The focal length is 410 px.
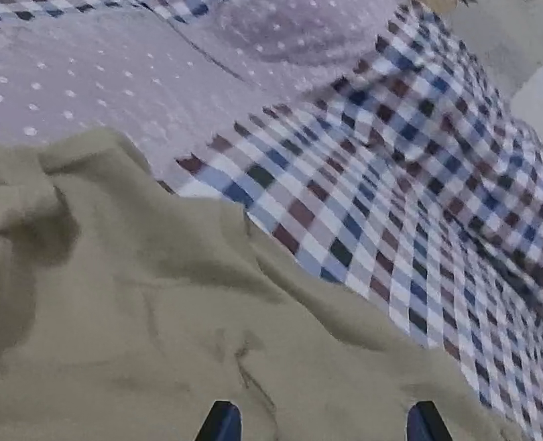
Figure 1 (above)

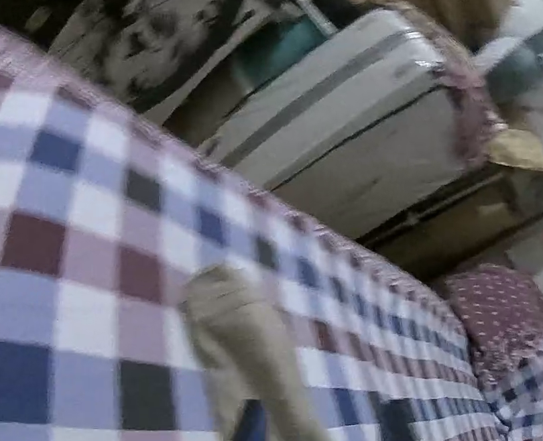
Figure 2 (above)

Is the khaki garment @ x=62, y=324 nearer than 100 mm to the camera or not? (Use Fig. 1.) no
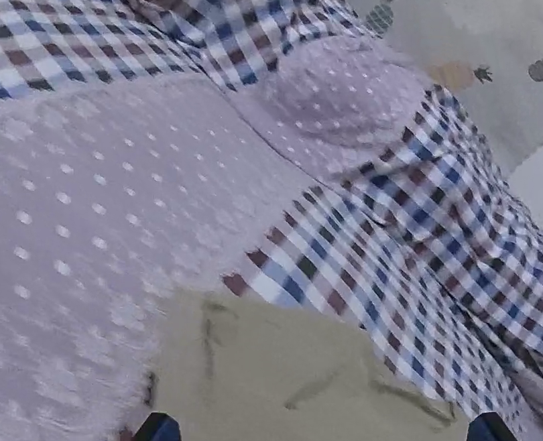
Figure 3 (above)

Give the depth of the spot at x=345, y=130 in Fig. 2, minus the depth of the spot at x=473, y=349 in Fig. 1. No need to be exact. 443 mm
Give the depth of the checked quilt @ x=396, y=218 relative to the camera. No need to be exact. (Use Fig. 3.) about 698 mm
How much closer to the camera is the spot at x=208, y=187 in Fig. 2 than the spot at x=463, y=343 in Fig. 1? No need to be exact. 142 mm
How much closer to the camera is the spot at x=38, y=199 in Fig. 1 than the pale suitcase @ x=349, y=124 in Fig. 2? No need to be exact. 655 mm
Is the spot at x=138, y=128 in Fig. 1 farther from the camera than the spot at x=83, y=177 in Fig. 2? yes
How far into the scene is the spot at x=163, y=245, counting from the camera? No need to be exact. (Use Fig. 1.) about 232 mm
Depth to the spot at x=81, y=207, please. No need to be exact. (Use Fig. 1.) about 218 mm
